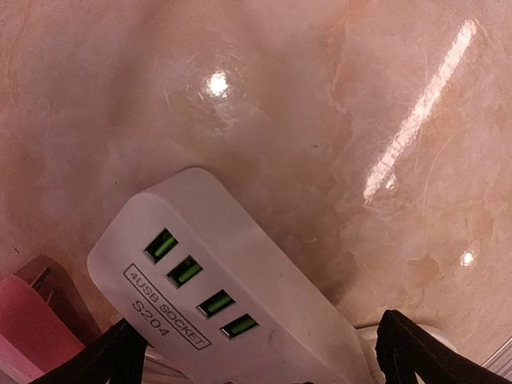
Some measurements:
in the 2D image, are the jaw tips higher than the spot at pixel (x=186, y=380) Yes.
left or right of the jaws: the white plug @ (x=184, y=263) Easy: left.
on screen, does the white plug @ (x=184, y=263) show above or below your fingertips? In the picture, the white plug @ (x=184, y=263) is above the fingertips.
